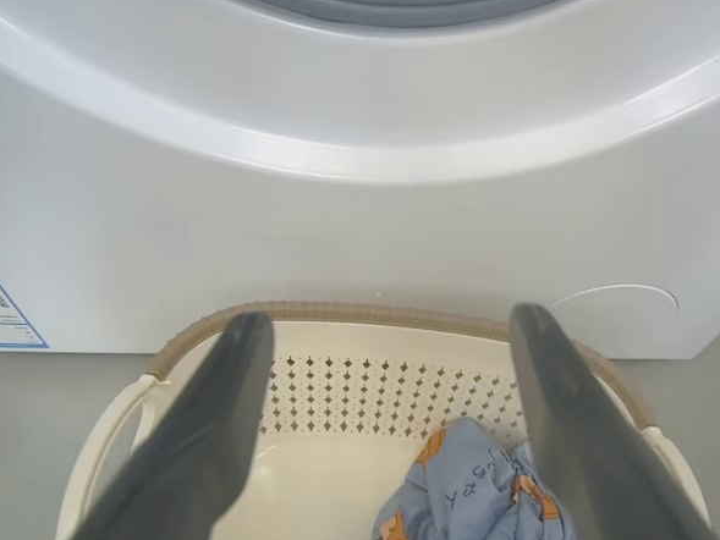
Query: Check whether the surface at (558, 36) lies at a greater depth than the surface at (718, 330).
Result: no
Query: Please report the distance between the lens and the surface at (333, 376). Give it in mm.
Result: About 409 millimetres.
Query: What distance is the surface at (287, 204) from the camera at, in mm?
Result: The surface at (287, 204) sits about 322 millimetres away.
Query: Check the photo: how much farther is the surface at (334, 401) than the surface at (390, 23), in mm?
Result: About 181 millimetres.
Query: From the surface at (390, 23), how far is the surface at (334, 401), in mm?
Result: Approximately 270 millimetres.
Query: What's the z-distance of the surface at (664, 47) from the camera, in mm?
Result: 255 millimetres.
